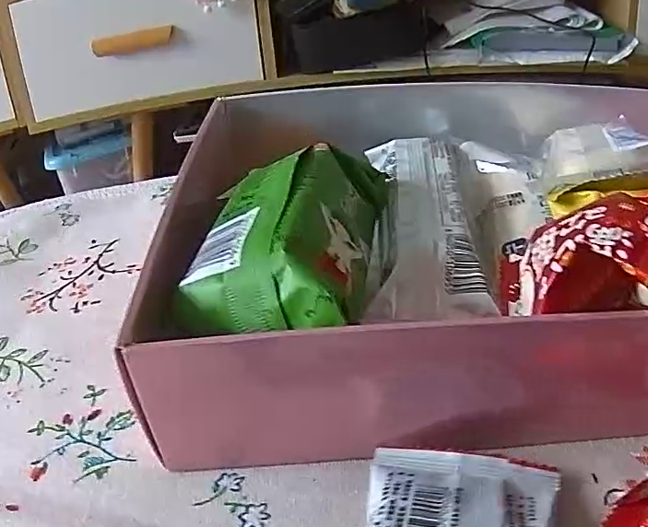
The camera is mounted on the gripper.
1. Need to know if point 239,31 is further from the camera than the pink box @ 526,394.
Yes
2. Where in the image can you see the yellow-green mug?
Yellow-green mug not visible
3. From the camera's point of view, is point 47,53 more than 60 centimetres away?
Yes
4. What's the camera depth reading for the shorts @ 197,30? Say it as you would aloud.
Can't see any shorts
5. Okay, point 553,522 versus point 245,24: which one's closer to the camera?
Point 553,522
